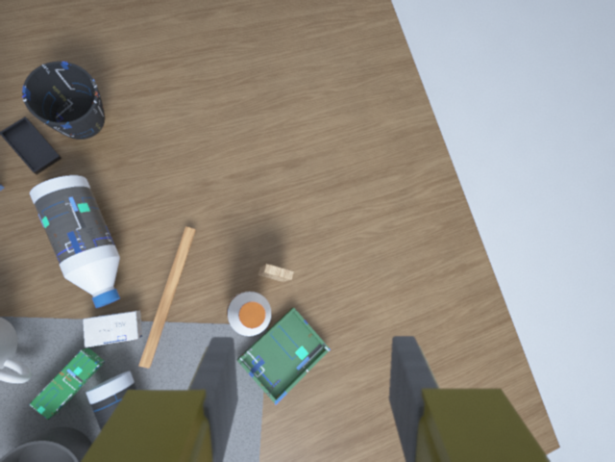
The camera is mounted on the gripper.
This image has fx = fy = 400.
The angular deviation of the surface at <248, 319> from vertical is 90 degrees.
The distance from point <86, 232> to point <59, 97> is 21.4 cm.
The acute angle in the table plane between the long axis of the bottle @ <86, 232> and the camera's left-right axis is 65 degrees.
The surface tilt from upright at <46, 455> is 90 degrees.
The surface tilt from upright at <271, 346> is 90 degrees.
